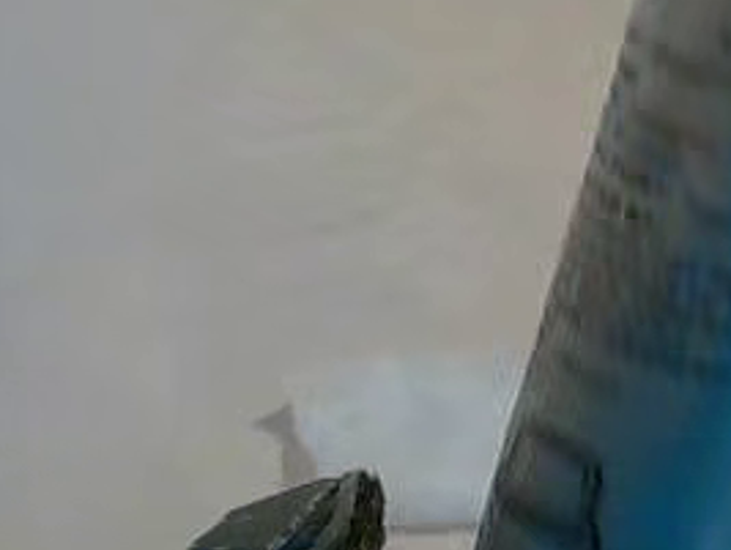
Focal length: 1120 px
Q: What's the camera's distance to the point at [718, 359]?
A: roughly 7.2 centimetres
Q: Which is the more faraway one, the point at [603, 444] or the point at [105, 378]?
A: the point at [105, 378]
Q: How far into the scene is the point at [162, 168], counting from the camera?
A: roughly 47.1 centimetres
